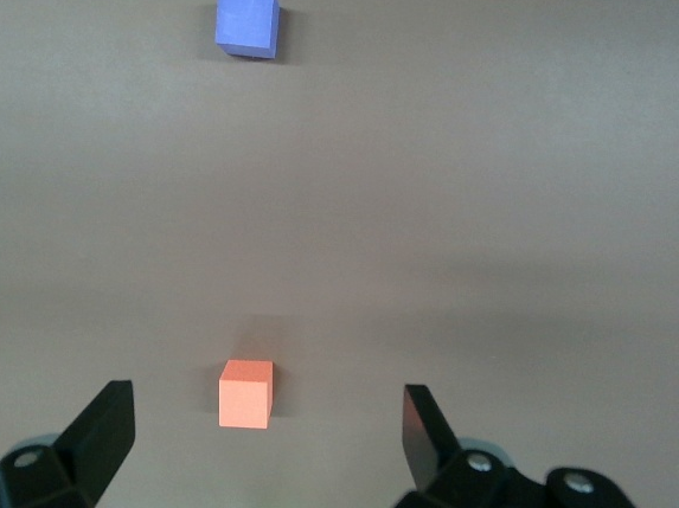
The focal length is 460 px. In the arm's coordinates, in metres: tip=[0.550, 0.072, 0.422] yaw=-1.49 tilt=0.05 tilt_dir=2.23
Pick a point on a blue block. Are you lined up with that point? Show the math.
Blue block: pixel (248, 10)
Where the gripper would land: (306, 224)
Offset right in the picture ≈ -0.058 m
Offset up in the picture ≈ 0.240 m
Picture right, in the arm's axes = (cos(yaw), sin(yaw)) = (cos(-1.49), sin(-1.49)) = (0.081, -0.997)
Picture up, in the arm's axes = (-sin(yaw), cos(yaw)) = (0.997, 0.081)
Move = offset right × picture right + offset up × picture up = -0.058 × (0.081, -0.997) + 0.240 × (0.997, 0.081) = (0.235, 0.077) m
New position = tip + move = (0.550, 0.072) + (0.235, 0.077) = (0.785, 0.149) m
Length of the move = √(0.235² + 0.077²) = 0.247 m
Lined up (within 0.02 m)? 0.247 ≥ 0.02, so no
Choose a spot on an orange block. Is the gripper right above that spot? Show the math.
Orange block: pixel (245, 384)
Where the gripper would land: (306, 224)
Offset right in the picture ≈ -0.075 m
Offset up in the picture ≈ -0.190 m
Picture right, in the arm's axes = (cos(yaw), sin(yaw)) = (cos(-1.49), sin(-1.49)) = (0.081, -0.997)
Picture up, in the arm's axes = (-sin(yaw), cos(yaw)) = (0.997, 0.081)
Move = offset right × picture right + offset up × picture up = -0.075 × (0.081, -0.997) + (-0.190) × (0.997, 0.081) = (-0.196, 0.059) m
New position = tip + move = (0.550, 0.072) + (-0.196, 0.059) = (0.354, 0.131) m
Length of the move = √((-0.196)² + 0.059²) = 0.205 m
Lined up (within 0.02 m)? 0.205 ≥ 0.02, so no
